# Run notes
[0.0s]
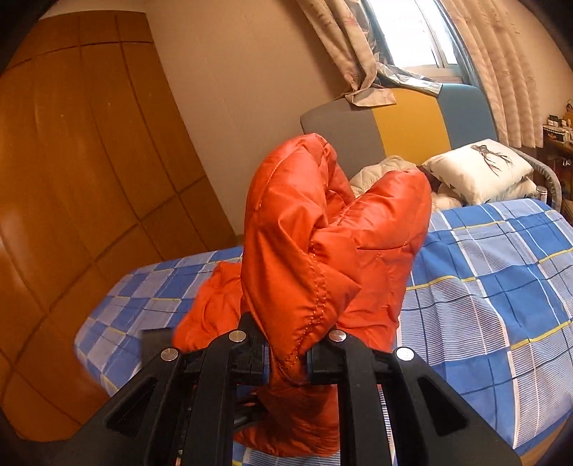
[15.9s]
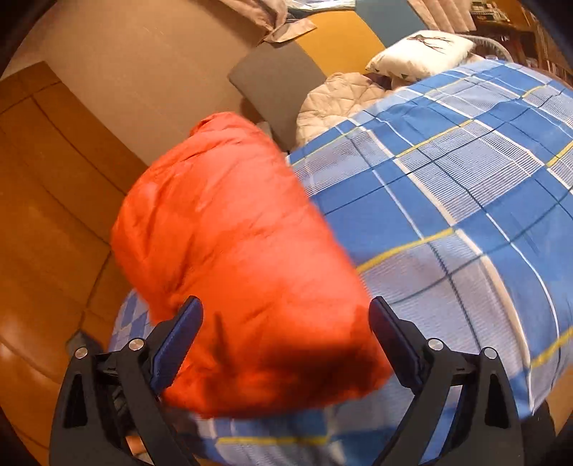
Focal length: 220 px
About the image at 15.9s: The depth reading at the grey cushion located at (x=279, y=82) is 85 cm.
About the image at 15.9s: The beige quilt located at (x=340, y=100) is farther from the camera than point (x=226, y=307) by 59 cm.
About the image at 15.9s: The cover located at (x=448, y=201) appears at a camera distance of 19 cm.
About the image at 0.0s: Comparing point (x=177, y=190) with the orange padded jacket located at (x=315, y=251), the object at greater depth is point (x=177, y=190).
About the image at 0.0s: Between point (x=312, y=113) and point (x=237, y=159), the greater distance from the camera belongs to point (x=237, y=159).
